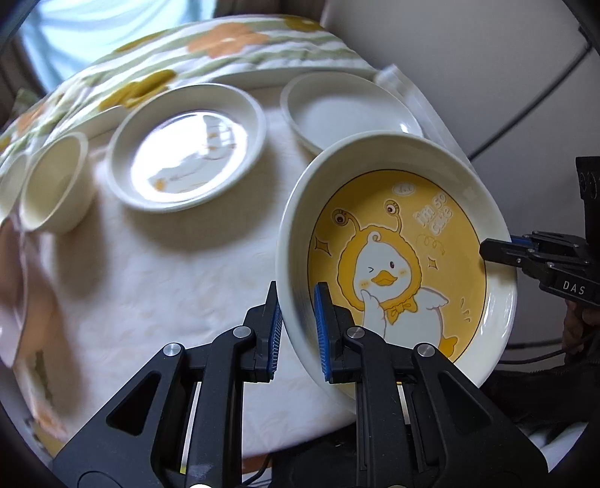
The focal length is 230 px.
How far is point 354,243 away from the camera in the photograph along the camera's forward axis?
0.141 m

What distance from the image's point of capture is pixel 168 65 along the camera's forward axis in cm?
45.8

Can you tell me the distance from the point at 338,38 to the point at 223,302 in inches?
38.28

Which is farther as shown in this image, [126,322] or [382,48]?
[382,48]

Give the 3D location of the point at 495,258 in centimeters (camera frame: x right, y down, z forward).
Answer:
(15.6, 2.1, 13.5)

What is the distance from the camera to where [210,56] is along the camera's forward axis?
19.48 inches

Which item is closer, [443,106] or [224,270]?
[224,270]

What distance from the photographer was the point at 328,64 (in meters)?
0.564

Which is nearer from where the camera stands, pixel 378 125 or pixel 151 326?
pixel 151 326

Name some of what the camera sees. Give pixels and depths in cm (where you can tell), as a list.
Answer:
- small cream bowl (56, 188)
- white-clothed table (158, 285): 14.9 cm
- smaller duck plate (188, 158): 19.1 cm
- plain white plate (349, 113): 25.3 cm

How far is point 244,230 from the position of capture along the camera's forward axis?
17.8cm

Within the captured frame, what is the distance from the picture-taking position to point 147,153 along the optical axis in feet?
0.602

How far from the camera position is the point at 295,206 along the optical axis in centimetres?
11.3

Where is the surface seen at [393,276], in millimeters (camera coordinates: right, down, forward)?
(60, 28, 138)

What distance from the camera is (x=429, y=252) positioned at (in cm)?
14.8

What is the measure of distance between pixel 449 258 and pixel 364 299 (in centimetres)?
8.0

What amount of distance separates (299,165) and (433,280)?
151mm

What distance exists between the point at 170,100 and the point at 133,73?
0.555m
